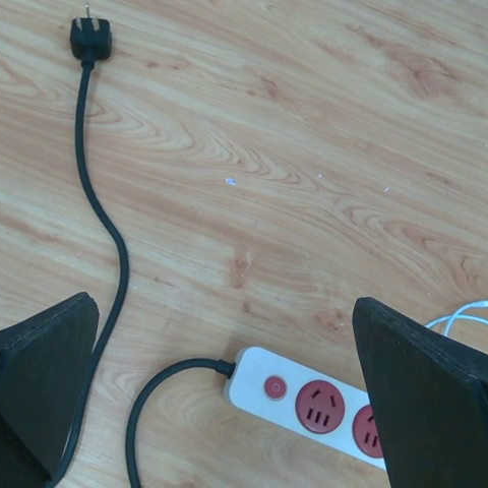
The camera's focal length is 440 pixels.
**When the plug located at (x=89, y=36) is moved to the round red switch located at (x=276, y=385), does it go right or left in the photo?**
right

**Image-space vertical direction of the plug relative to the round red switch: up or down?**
up

